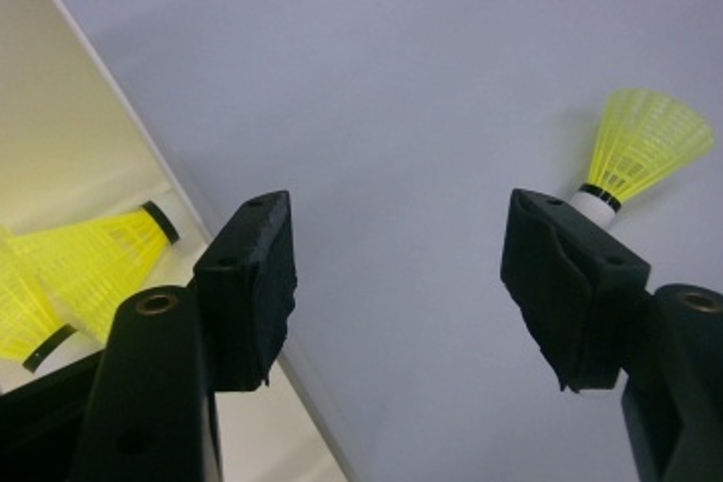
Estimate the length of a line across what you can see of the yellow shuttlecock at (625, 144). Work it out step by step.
Real size ≈ 5.0 cm
Edges: (604, 114), (653, 183)
Size in pixels = sqrt((653 - 604)^2 + (183 - 114)^2) = 85 px
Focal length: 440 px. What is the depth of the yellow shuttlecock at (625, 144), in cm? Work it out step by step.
Depth = focal length * real size / size in pixels = 440 * 5.0 / 85 = 25.9 cm
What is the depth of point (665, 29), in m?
0.32
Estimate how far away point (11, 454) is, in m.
0.06
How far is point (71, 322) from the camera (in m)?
0.22
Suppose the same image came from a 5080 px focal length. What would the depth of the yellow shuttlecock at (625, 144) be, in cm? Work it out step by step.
Depth = focal length * real size / size in pixels = 5080 * 5.0 / 85 = 298.8 cm
